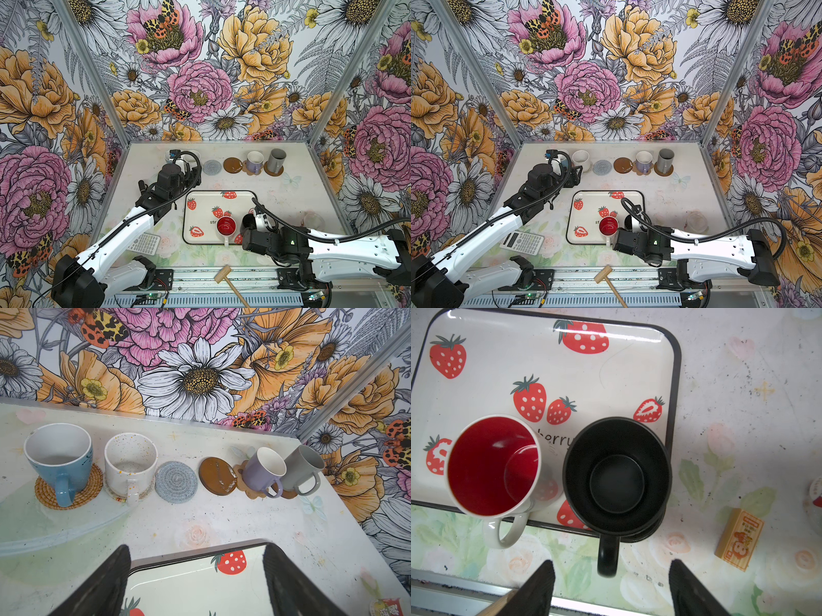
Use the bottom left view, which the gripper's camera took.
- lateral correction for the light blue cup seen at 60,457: left
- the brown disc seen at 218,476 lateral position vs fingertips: right: 5.8 cm
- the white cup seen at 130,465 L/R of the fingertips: left
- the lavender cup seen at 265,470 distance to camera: 42.3 cm
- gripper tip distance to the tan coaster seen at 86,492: 32.4 cm
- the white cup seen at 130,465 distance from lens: 38.6 cm
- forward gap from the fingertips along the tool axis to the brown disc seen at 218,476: 33.2 cm
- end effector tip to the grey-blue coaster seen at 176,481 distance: 32.9 cm
